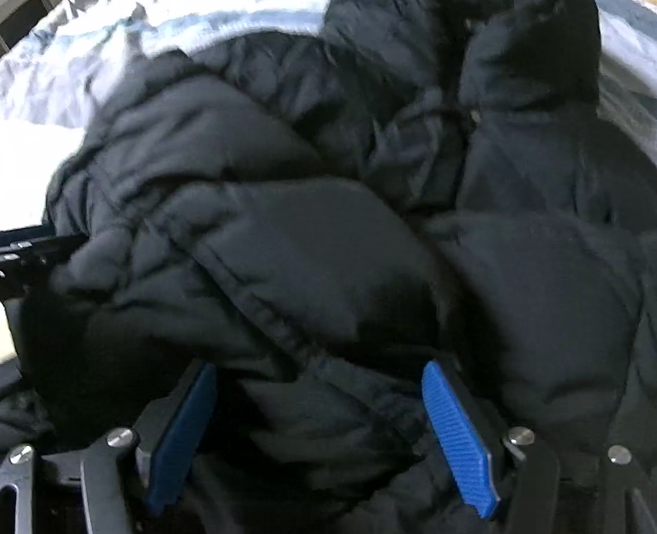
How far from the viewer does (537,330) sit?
4.98 inches

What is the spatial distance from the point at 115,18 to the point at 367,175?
0.627 m

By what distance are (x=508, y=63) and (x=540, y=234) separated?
184mm

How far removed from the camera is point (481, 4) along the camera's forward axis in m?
0.333

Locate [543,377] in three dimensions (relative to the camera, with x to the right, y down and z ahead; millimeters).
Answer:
(84, 43, 122)

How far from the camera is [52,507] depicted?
0.054m

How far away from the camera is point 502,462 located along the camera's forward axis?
0.066 metres

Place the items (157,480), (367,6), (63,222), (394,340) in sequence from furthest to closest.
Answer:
(367,6), (63,222), (394,340), (157,480)

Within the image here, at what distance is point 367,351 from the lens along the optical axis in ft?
0.378

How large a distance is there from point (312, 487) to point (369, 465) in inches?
0.79

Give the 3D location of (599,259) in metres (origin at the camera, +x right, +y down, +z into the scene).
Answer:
(0.119, -0.003, 0.129)

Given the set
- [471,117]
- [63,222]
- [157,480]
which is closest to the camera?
[157,480]

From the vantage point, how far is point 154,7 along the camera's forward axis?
0.479 meters

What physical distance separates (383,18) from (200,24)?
0.978ft

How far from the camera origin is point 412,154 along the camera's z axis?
22.2 cm

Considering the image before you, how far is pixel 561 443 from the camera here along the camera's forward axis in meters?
0.111

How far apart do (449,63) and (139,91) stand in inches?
9.41

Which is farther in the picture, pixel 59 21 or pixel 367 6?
pixel 59 21

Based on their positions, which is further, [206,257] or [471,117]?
[471,117]

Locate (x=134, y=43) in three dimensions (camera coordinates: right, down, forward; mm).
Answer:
(-279, -325, 406)

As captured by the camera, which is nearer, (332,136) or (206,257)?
(206,257)

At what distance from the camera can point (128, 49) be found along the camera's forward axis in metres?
0.394

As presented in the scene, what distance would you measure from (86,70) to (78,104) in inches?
3.86
